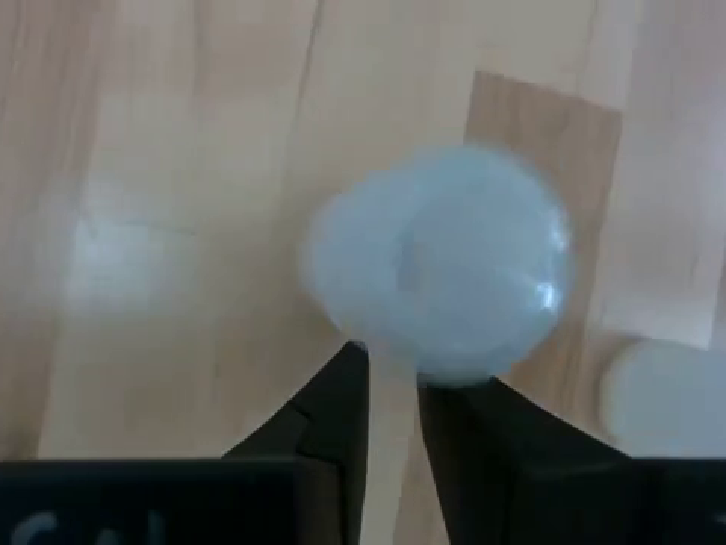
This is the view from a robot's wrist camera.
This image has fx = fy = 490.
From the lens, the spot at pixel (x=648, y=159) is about 14.4 cm away.
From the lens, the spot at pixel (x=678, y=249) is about 14.8 cm away.
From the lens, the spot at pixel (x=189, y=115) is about 11.4 cm away.
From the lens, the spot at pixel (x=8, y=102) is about 10.4 cm away.
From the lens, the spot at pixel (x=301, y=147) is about 12.0 cm away.
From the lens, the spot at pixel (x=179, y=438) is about 11.6 cm away.
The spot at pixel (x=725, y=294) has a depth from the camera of 15.3 cm.
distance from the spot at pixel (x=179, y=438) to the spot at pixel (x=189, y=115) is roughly 7.7 cm
